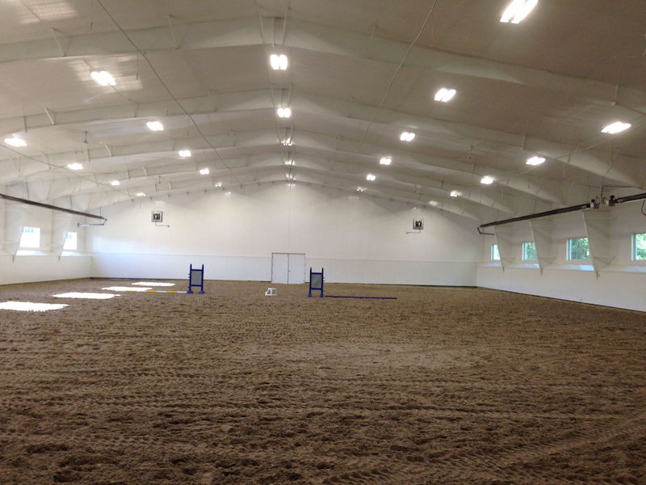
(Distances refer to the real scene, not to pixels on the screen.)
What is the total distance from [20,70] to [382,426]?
11.5 m

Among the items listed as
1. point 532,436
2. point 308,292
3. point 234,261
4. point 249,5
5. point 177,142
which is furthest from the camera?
point 234,261

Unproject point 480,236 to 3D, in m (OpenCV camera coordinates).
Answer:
(10.79, -0.41, 27.17)

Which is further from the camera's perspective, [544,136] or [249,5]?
[544,136]

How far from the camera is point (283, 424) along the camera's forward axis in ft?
12.0

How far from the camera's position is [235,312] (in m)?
11.4

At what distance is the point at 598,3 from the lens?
6.82 metres

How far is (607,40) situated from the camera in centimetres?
766

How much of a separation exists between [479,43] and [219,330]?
837 cm

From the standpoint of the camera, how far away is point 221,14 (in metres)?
8.98

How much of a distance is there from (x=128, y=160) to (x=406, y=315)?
557 inches

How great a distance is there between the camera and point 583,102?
9844 millimetres

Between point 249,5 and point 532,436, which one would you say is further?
point 249,5

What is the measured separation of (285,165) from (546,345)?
16.9 m

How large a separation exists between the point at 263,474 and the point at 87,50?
9726 mm

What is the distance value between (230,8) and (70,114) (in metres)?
6.82

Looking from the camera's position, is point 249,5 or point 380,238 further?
point 380,238

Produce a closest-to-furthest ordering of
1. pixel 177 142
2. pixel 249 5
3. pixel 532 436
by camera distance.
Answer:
pixel 532 436 < pixel 249 5 < pixel 177 142

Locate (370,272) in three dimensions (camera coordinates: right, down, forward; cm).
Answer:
(312, 200, 2627)

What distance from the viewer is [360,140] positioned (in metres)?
16.6

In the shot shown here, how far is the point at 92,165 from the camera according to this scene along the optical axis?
58.6 ft

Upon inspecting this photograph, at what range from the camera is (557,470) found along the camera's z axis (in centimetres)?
298

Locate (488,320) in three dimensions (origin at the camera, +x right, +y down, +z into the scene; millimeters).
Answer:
(4711, 2212, 11281)
